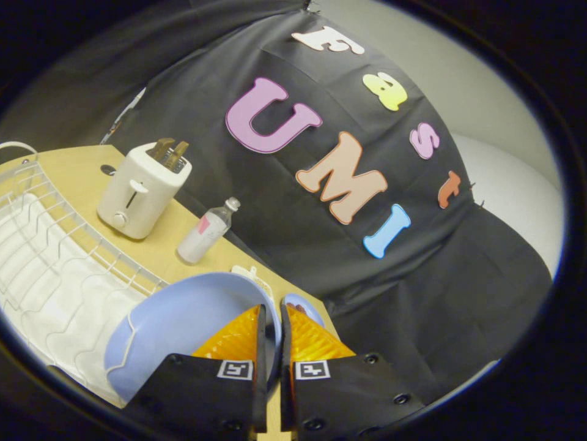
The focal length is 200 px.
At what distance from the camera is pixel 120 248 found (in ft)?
0.91

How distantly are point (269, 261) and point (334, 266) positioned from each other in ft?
1.01

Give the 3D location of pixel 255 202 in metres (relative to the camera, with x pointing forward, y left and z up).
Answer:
(0.766, 0.145, 0.081)

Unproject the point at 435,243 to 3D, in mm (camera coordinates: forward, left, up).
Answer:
(1031, -904, -152)

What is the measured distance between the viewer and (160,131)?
58.5 centimetres

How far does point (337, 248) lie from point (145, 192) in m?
0.81

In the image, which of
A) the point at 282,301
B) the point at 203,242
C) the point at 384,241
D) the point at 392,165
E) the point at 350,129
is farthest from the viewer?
the point at 384,241

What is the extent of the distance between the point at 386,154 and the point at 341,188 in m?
0.31

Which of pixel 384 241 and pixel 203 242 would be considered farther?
pixel 384 241

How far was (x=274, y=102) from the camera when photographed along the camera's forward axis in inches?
25.85

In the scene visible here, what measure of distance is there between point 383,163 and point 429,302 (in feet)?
3.14

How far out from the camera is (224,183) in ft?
2.35

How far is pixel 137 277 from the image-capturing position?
0.864ft

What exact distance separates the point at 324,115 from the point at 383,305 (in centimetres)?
119.5

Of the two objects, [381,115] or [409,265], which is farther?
[409,265]

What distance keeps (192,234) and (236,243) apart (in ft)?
1.35

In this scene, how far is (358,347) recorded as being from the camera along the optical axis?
927 millimetres

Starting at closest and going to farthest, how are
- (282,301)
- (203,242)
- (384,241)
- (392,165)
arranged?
(203,242) → (282,301) → (392,165) → (384,241)

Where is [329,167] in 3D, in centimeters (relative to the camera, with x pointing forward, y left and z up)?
(78.4, -14.8, 24.7)

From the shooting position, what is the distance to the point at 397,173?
864mm

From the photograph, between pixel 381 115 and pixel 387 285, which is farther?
pixel 387 285

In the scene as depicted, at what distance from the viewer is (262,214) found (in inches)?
30.93

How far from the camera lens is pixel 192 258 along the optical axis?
40.1 cm
